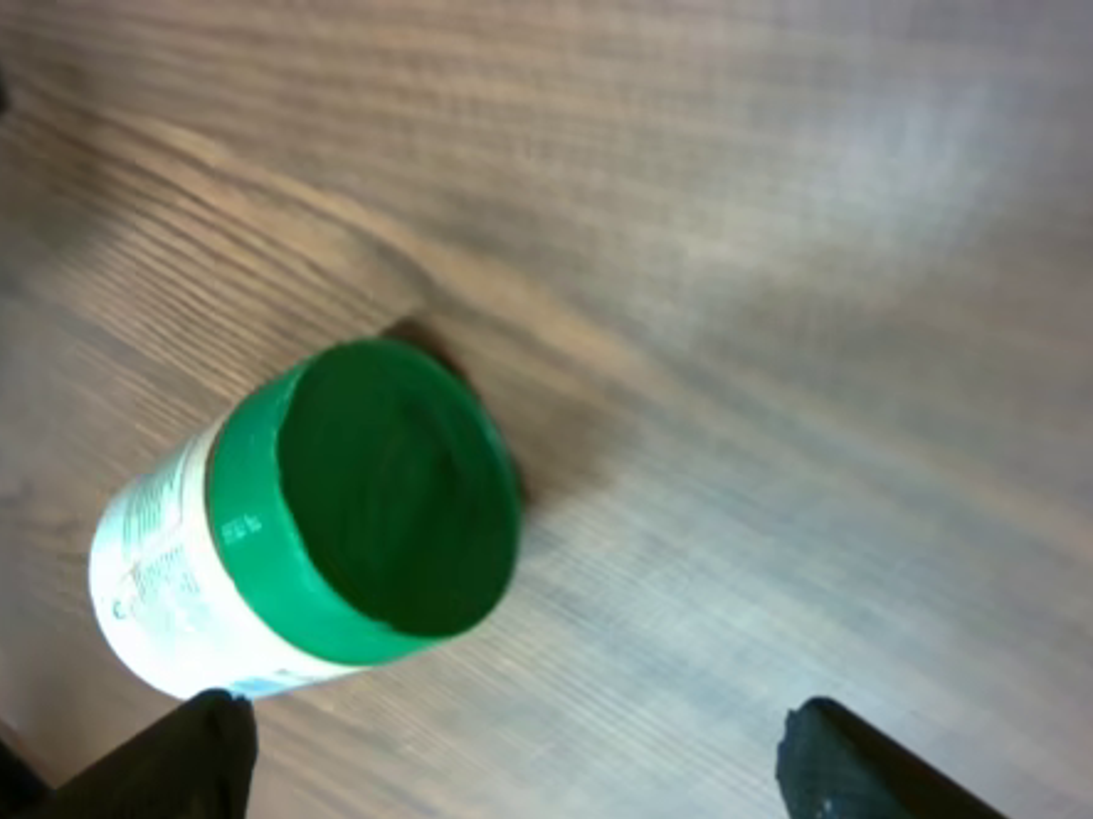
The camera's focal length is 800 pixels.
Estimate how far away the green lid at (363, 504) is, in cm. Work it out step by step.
Real size ≈ 6.1 cm
Opposite edges: (296, 369), (433, 643)
Size in pixels = √((433 - 296)² + (643 - 369)²) = 306 px
Depth = focal length × real size / size in pixels = 800 × 6.1 / 306 = 15.9 cm
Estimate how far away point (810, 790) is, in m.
0.087
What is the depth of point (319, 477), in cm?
15.3
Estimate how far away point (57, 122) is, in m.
0.236
